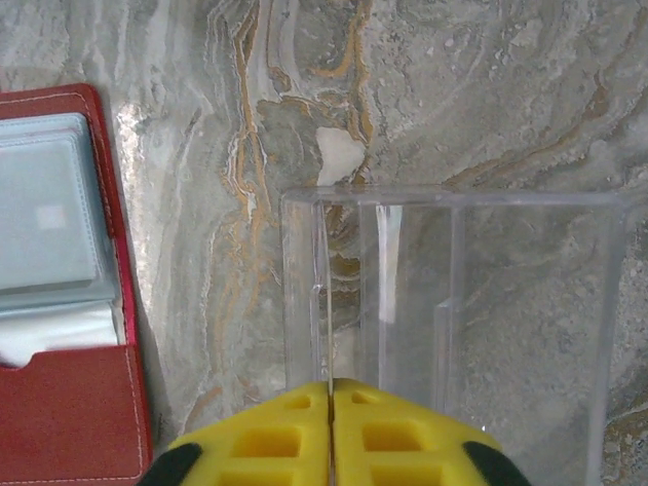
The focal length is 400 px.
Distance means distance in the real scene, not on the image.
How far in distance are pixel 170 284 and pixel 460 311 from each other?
0.113 meters

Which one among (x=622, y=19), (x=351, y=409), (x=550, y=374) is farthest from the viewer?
(x=550, y=374)

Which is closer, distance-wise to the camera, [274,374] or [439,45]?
[439,45]

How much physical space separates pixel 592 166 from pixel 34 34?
20.9cm

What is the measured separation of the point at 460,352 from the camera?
0.504 feet

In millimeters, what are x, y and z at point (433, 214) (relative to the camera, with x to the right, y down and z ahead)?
(40, -10, 146)

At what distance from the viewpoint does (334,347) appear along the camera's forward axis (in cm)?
15.7

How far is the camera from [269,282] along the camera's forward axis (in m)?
0.156

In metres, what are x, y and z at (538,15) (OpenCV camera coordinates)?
(0.072, -0.076, 0.133)

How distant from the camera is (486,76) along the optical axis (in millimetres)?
138

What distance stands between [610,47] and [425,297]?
0.105m

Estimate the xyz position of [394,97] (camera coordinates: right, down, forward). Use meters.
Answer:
(0.025, -0.052, 0.141)

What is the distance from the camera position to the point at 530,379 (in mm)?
153

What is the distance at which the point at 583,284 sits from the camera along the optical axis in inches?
5.73

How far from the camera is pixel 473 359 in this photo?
0.154m

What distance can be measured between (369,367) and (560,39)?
0.443ft

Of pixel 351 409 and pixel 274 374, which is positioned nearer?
pixel 351 409

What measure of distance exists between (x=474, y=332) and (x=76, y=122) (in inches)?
6.60

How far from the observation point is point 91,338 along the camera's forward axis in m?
0.159

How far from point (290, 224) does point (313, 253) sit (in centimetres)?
1.4

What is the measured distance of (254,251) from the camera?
0.507ft

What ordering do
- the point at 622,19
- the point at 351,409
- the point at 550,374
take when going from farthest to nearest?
the point at 550,374 > the point at 622,19 > the point at 351,409

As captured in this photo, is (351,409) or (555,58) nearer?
(351,409)
